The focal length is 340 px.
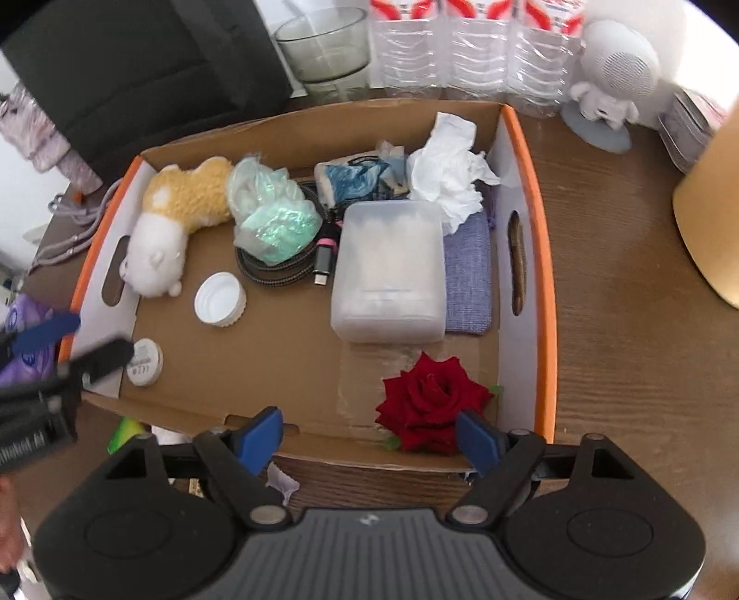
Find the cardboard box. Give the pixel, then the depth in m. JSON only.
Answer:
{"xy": [527, 184], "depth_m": 0.165}

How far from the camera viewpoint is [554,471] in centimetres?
8.0

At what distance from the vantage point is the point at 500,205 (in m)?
0.21

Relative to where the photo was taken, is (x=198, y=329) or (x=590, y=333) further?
(x=198, y=329)

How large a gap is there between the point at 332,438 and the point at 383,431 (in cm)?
3.2

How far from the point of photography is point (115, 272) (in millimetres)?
238

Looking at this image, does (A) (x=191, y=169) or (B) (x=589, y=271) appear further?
(A) (x=191, y=169)

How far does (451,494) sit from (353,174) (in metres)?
0.22

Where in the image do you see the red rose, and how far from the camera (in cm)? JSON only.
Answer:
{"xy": [432, 401], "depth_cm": 17.3}

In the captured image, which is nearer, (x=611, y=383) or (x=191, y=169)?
(x=611, y=383)

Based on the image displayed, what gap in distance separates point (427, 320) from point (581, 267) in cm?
13.6

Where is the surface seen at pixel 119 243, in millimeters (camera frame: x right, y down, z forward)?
(-224, -80, 237)

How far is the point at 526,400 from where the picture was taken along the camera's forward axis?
0.15 meters

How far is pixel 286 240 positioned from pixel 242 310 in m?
0.07

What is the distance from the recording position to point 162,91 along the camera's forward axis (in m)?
0.21

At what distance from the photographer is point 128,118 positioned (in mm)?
233

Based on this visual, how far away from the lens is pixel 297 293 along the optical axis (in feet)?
0.79

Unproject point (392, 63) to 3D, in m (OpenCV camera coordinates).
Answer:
(0.019, -0.245, 0.241)

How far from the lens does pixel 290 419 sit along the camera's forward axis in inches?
8.50
